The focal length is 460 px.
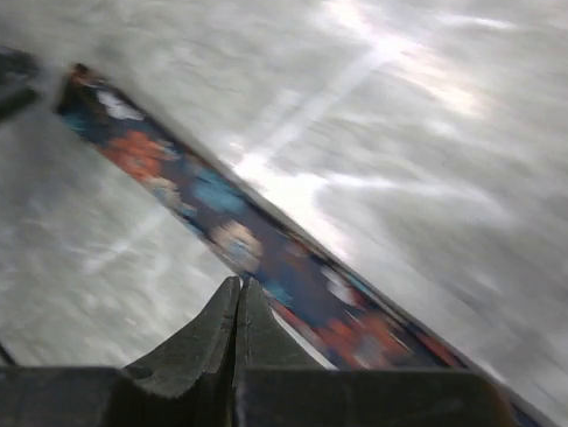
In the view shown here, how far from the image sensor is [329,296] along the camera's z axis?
0.719 ft

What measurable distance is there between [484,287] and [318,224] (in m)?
0.080

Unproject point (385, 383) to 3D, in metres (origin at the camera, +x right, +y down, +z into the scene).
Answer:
(0.007, 0.012, 0.033)

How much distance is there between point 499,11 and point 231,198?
5.58 inches

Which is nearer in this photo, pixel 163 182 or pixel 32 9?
pixel 163 182

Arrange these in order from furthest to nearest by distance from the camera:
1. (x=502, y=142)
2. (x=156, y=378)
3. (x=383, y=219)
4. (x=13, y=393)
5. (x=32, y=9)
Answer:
1. (x=32, y=9)
2. (x=383, y=219)
3. (x=502, y=142)
4. (x=156, y=378)
5. (x=13, y=393)

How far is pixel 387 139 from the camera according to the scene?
0.701ft

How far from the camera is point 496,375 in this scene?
20.6cm

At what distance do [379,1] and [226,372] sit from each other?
0.180 m

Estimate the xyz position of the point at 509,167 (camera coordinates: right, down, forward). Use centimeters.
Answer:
(9.3, -1.9, 19.6)

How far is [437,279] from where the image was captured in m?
0.212

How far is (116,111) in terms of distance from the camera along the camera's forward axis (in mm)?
248

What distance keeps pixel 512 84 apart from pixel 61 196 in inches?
10.58

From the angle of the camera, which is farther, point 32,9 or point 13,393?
point 32,9

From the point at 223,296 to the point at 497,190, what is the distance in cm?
13.4

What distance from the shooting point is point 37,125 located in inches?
11.85

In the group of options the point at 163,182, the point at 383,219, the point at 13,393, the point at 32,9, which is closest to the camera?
the point at 13,393

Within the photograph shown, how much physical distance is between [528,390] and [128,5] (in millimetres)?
283

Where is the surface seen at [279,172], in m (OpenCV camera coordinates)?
(-0.003, -0.021, 0.236)

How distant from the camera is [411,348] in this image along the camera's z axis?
20.9cm

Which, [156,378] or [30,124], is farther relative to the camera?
[30,124]

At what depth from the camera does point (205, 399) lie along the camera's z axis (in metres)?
0.062

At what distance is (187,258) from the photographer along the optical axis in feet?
0.870
